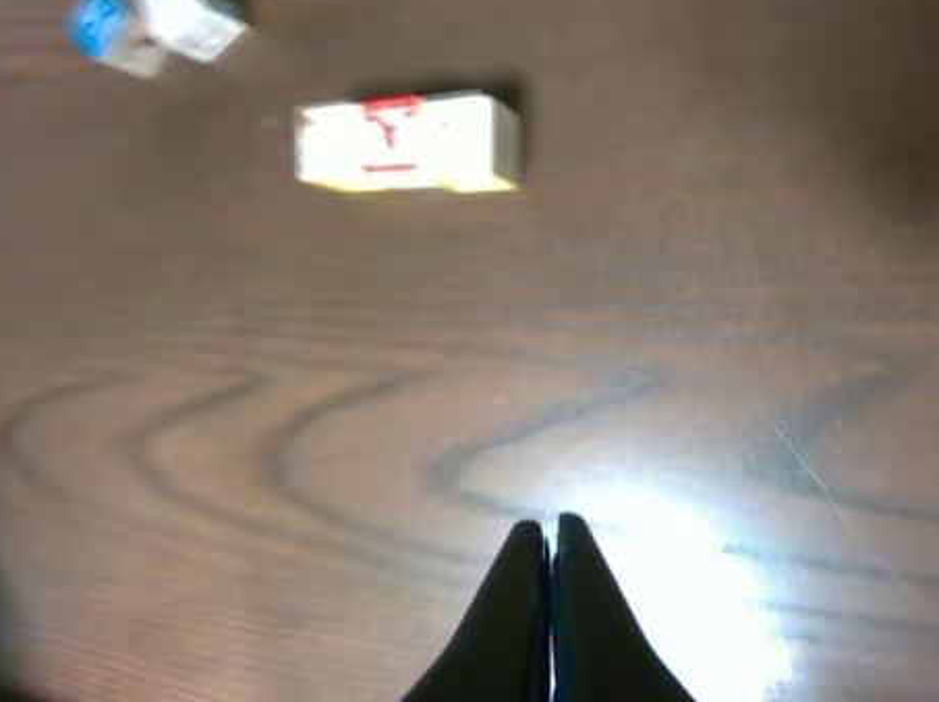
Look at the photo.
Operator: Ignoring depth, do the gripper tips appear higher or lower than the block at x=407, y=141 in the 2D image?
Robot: lower
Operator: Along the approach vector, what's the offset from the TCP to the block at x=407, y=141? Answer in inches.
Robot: 7.9in
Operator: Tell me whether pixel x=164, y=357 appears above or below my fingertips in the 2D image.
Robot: above
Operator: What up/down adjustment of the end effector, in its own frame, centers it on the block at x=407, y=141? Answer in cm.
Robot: up: 2.7cm
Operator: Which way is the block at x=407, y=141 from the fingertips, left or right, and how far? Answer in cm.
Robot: left: 5.3cm
